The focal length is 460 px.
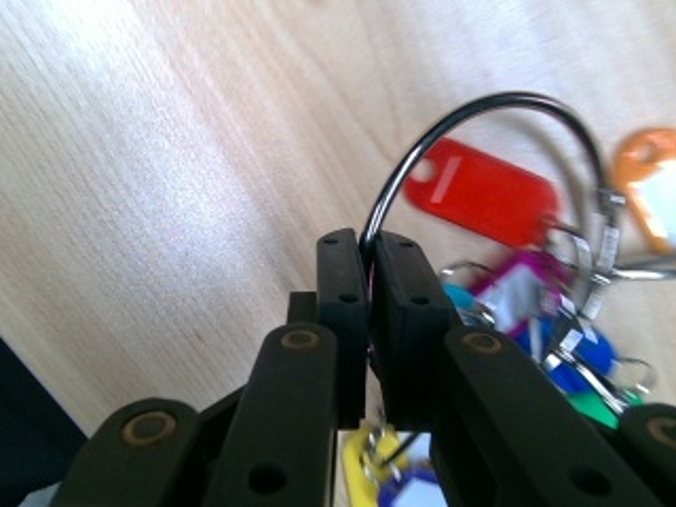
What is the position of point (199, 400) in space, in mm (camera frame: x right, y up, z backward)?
(-47, -49, -153)

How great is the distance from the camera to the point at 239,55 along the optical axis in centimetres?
12.4

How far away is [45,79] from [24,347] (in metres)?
0.08

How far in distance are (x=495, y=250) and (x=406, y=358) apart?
77 millimetres

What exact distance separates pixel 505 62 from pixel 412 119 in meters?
0.03

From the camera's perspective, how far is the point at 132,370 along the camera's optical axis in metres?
0.15

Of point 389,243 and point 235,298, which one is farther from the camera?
point 235,298

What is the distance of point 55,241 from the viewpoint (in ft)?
0.44

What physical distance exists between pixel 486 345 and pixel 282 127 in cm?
8.6

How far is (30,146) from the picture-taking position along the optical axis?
128mm

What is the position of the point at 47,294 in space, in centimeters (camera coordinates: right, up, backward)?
(-9.0, -1.3, -14.0)

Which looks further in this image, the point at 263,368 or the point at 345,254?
the point at 345,254

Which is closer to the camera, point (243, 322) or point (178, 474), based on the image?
point (178, 474)

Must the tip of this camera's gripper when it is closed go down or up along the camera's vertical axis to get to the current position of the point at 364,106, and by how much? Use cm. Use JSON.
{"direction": "up", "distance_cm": 4.8}

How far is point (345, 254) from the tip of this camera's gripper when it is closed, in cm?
1.7

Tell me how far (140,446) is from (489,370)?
0.155 feet

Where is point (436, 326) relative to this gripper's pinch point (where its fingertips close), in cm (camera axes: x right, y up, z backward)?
(1.1, -0.6, 3.4)

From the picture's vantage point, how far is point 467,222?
13.8cm

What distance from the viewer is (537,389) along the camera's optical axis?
0.205ft

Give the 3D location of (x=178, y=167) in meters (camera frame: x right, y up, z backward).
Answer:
(-0.046, 0.025, -0.132)

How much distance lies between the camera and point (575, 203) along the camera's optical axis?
0.14 metres

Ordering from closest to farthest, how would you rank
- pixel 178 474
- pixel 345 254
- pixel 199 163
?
pixel 178 474 → pixel 345 254 → pixel 199 163

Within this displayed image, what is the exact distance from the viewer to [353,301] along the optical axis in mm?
81

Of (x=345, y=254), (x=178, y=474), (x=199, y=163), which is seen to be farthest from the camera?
(x=199, y=163)

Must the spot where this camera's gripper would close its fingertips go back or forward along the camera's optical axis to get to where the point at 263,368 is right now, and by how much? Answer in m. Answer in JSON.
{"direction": "back", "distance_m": 0.047}

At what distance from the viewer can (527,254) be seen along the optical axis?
0.450 feet
